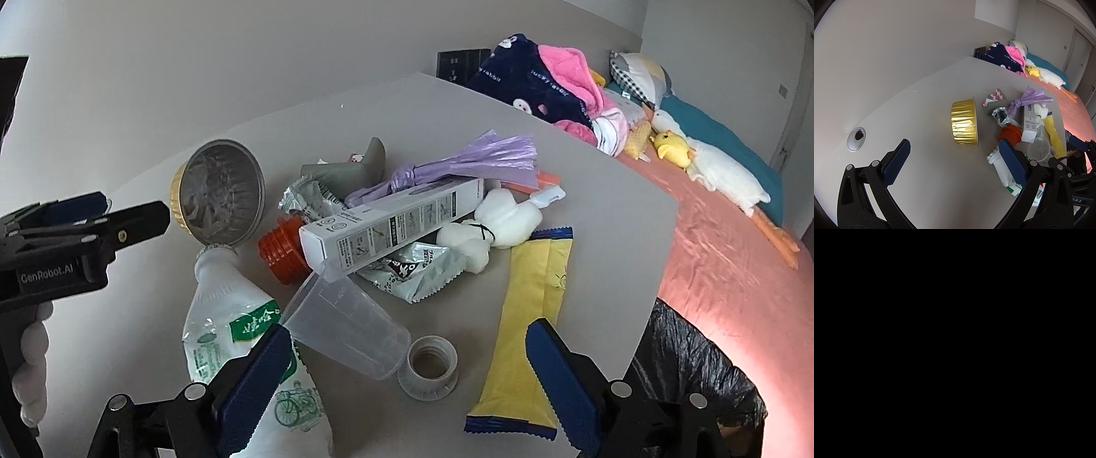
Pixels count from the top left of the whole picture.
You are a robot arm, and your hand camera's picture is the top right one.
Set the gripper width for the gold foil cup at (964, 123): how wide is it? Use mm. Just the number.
33
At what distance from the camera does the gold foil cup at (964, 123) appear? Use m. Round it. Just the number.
0.14
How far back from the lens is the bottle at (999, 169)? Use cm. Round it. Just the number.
12
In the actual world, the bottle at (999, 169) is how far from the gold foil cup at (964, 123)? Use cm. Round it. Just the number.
8
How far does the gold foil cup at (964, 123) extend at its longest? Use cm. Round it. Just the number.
6
